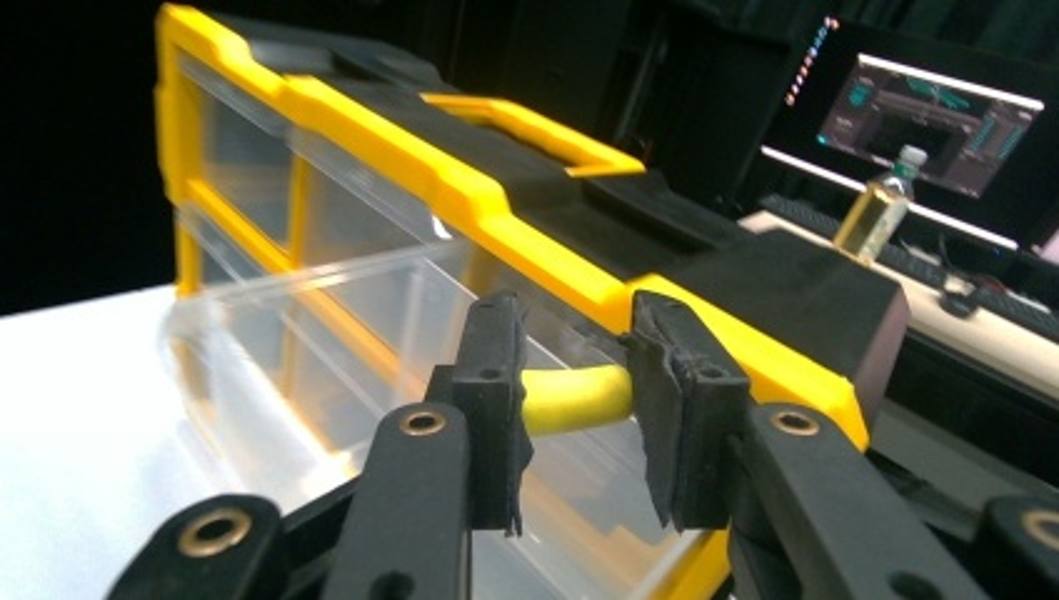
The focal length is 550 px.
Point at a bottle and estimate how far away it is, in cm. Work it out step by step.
Position in the image: (875, 208)
Endpoints: (864, 188), (903, 215)
Size in the image = sqrt((903 - 864)^2 + (215 - 188)^2) = 47 px
Actual size: about 9.1 cm
Depth = focal length * actual size / size in the image = 550 * 9.1 / 47 = 106.5 cm
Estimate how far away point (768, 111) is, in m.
1.44
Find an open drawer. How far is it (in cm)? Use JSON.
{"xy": [375, 326], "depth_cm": 18.3}
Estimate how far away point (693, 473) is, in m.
0.08
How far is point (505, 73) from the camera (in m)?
1.27
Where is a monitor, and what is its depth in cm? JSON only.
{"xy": [930, 118], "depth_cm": 122.1}
